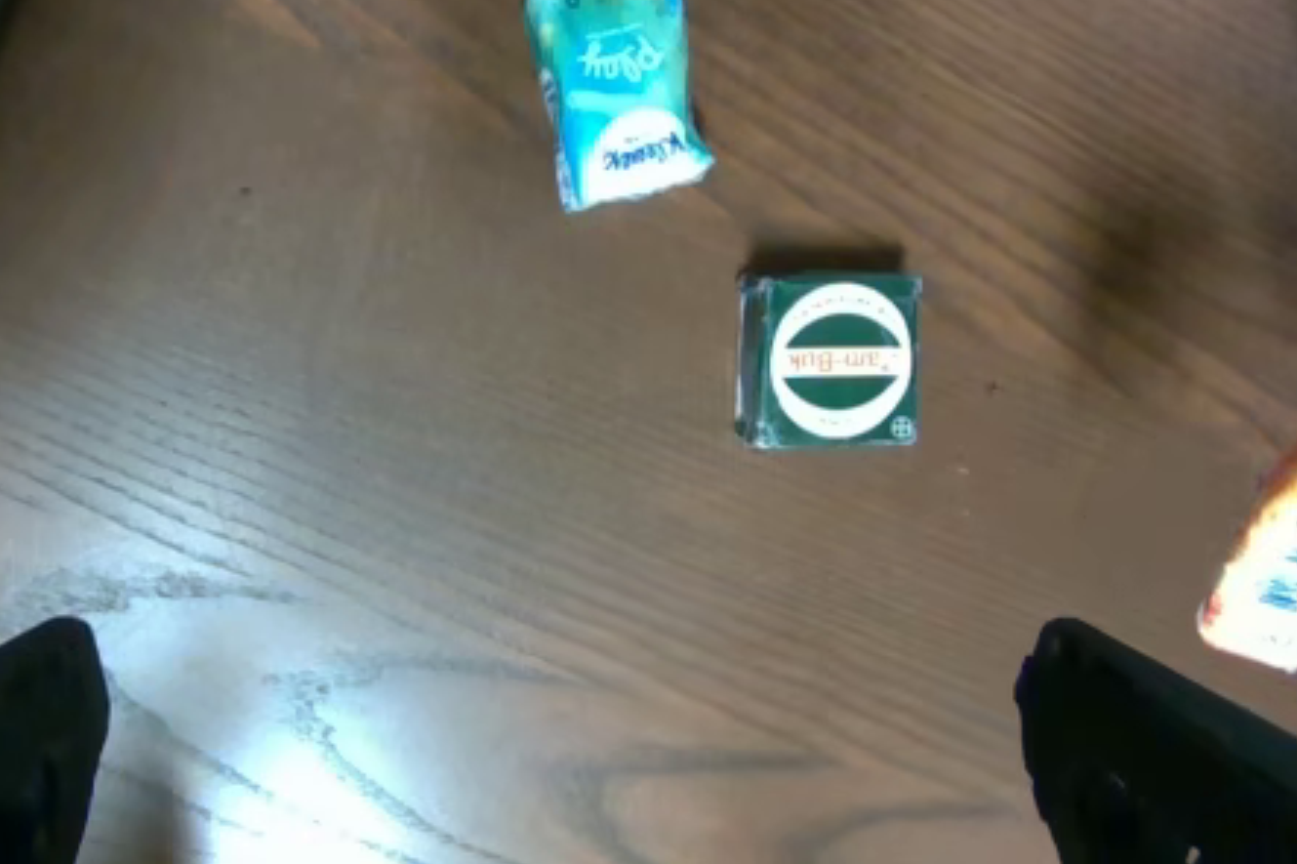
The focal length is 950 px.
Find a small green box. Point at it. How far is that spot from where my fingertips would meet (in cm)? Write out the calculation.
Where the fingertips would meet: pixel (543, 678), depth ≈ 9.5 cm
Small green box: pixel (830, 323), depth ≈ 34.2 cm
Forward = object depth - fingertip depth = 34.2 - 9.5 = 24.7 cm
Right of the fingertips ≈ 10.0 cm
Down from the fingertips ≈ -4.0 cm
Straight-line distance = √(forward² + right² + down²) = √(24.7² + 10.0² + (-4.0)²) = 26.9 cm
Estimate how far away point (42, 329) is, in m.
0.32
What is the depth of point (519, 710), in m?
0.36
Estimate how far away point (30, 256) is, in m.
0.32
